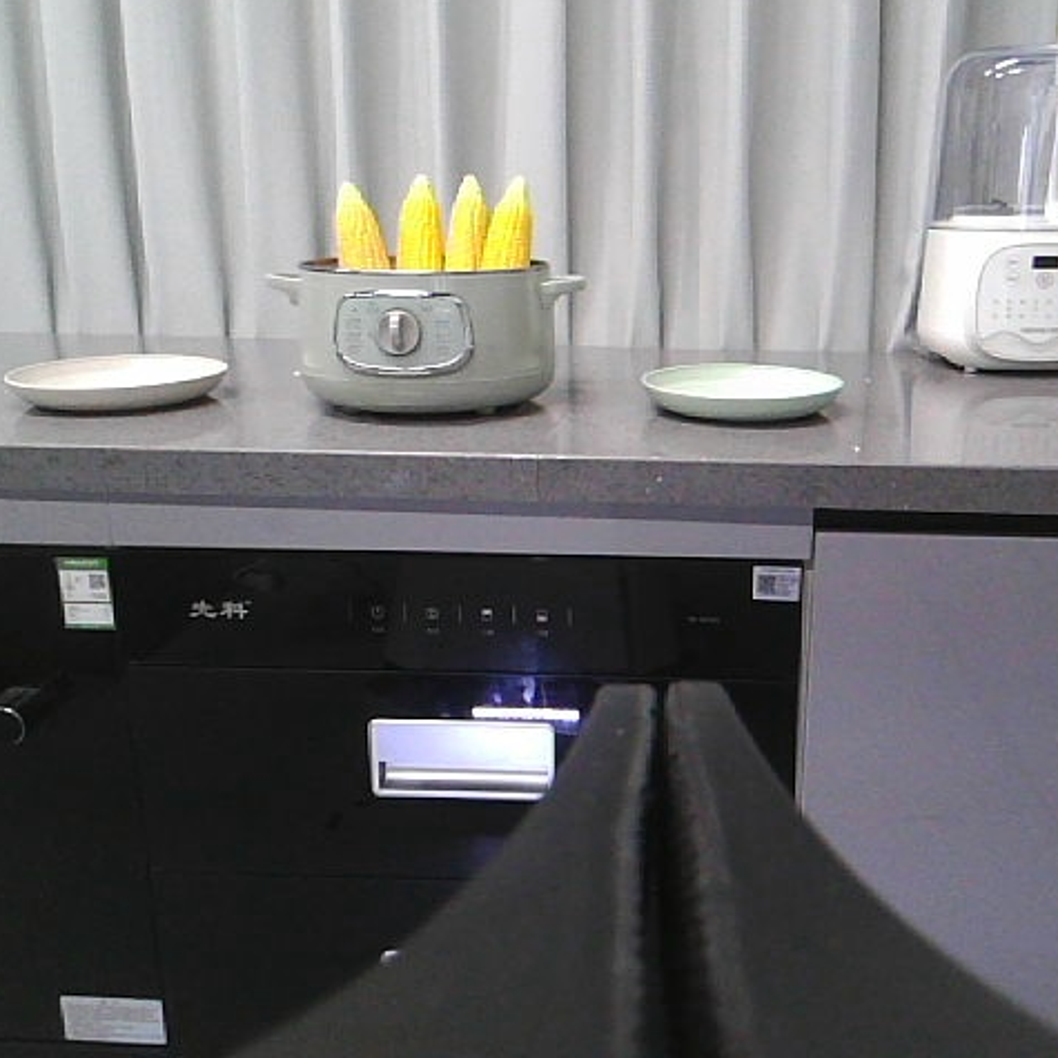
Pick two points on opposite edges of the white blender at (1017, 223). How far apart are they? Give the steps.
Actual size ≈ 36.3 cm
Endpoints: (1010, 368), (1027, 48)
Apparent size = √((1027 - 1010)² + (368 - 48)²) = 320 px
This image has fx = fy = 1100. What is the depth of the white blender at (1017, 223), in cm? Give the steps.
Depth = focal length × actual size / apparent size = 1100 × 36.3 / 320 = 124.8 cm
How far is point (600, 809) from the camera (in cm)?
8.8
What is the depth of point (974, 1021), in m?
0.062
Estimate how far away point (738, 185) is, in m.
1.429
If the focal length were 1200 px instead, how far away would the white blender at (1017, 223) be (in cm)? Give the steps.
Depth = focal length × actual size / apparent size = 1200 × 36.3 / 320 = 136.1 cm
